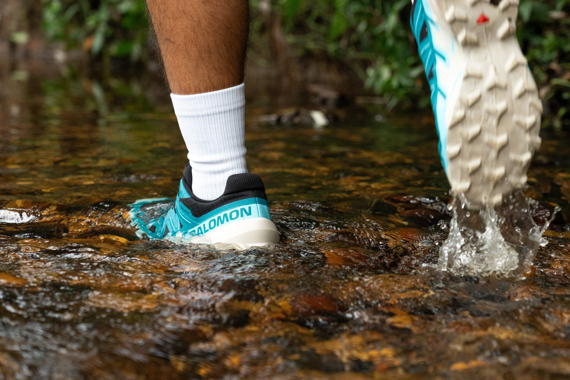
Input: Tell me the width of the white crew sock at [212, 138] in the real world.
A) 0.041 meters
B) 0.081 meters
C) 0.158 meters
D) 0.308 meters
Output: B)
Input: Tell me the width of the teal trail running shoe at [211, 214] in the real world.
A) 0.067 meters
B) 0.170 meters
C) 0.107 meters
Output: C)
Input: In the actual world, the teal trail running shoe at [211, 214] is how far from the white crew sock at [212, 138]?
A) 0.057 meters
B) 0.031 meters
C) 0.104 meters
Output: C)
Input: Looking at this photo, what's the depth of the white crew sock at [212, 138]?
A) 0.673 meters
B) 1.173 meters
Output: B)
